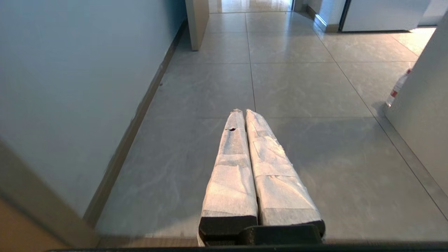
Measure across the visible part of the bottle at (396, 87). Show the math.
Actual span: about 19.3 cm
Endpoints: (387, 104), (408, 69)
Span in the image = sqrt((408 - 387)^2 + (104 - 69)^2) = 41 px
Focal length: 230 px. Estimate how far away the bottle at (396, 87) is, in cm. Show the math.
Depth = focal length * actual span / span in the image = 230 * 19.3 / 41 = 108.3 cm
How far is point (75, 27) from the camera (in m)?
0.699
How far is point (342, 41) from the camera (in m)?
1.852
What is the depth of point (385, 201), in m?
0.811
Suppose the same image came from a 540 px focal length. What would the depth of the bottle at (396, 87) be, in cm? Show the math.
Depth = focal length * actual span / span in the image = 540 * 19.3 / 41 = 254.2 cm
